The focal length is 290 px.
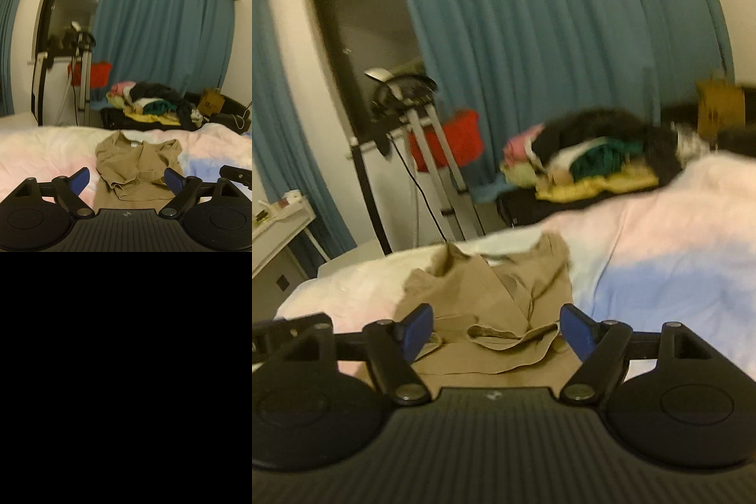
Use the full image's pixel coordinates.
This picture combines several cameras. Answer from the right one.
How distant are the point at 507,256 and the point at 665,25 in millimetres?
1586

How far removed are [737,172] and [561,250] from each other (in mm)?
403

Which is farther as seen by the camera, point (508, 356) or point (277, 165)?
point (277, 165)

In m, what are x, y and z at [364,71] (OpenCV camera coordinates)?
(-0.864, -1.105, 1.371)

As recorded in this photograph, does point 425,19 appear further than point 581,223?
Yes

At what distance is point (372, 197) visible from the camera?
1.060m

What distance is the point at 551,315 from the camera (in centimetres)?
34.8

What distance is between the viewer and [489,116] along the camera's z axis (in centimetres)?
134.2

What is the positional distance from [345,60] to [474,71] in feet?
3.011

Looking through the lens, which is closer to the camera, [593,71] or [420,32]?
[420,32]

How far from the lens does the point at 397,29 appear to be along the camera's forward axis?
4.038ft

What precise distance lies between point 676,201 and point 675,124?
116.5 cm

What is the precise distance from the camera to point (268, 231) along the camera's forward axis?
115.2 centimetres

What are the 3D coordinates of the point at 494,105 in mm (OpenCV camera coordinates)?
(-43, -732, 1317)

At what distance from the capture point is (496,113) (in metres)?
1.336

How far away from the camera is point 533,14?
105.1 cm

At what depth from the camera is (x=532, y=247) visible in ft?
1.483
